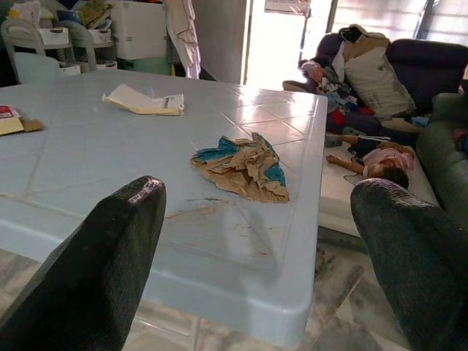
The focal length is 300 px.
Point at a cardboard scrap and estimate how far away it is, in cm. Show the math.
Location: (243, 166)
Endpoints: (203, 175), (279, 166)
Apparent size = √((279 - 203)² + (175 - 166)²) = 77 px
Real size ≈ 9.5 cm
Depth = focal length · real size / apparent size = 300 · 9.5 / 77 = 37.0 cm
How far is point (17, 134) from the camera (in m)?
0.467
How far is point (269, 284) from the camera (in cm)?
23.1
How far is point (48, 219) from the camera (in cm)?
29.5
